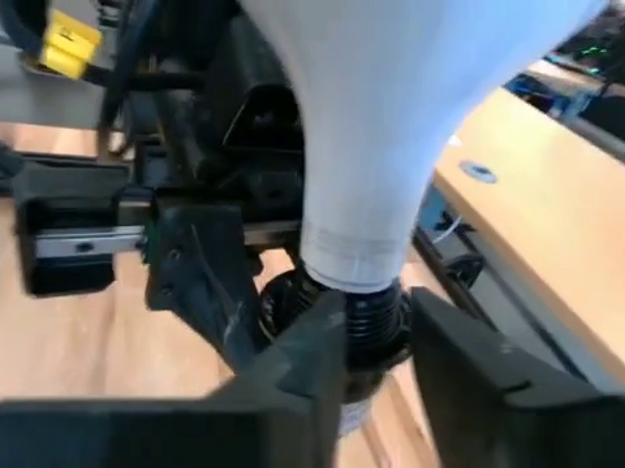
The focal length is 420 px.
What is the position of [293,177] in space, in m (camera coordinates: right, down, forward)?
(-0.009, -0.027, 0.200)

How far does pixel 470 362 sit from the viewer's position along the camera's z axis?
0.067 meters

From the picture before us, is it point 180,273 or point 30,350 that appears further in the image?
point 30,350

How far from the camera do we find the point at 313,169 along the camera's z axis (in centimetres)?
11.3

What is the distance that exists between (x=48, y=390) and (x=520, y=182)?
0.806 meters

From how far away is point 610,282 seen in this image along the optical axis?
0.578 metres

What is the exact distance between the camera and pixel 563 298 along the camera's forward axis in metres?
0.519

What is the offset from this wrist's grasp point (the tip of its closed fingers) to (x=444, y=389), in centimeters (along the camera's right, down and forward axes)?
(0.8, 1.1, -3.0)

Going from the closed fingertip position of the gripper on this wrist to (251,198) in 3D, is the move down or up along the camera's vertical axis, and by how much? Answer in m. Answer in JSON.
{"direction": "up", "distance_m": 0.034}

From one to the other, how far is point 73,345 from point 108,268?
26.1cm

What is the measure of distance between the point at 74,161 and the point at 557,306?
0.665 meters

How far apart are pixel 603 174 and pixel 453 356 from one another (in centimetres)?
115.8

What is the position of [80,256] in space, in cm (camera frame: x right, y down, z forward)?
(-8.8, 0.9, 16.5)

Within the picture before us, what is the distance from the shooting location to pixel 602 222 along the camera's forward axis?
750 millimetres

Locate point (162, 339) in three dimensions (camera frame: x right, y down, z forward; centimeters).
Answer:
(-14.5, 10.3, 41.8)

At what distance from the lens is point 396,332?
0.123 m

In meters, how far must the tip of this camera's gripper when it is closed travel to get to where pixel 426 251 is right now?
0.553

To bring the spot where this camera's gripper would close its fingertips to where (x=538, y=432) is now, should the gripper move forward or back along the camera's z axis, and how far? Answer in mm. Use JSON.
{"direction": "back", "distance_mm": 59}

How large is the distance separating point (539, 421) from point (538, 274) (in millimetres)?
576

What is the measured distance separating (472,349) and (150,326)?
0.410 metres

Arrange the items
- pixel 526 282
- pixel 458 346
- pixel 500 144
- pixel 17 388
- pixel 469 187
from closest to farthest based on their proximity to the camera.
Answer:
pixel 458 346 < pixel 17 388 < pixel 526 282 < pixel 469 187 < pixel 500 144

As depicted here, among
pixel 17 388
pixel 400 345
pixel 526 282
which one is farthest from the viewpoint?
pixel 526 282

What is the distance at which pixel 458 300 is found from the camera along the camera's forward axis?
1.861 ft

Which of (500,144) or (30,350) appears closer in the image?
(30,350)

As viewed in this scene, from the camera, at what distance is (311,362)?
6.6 centimetres

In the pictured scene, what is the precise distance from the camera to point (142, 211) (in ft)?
0.545

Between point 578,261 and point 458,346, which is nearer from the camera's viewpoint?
point 458,346
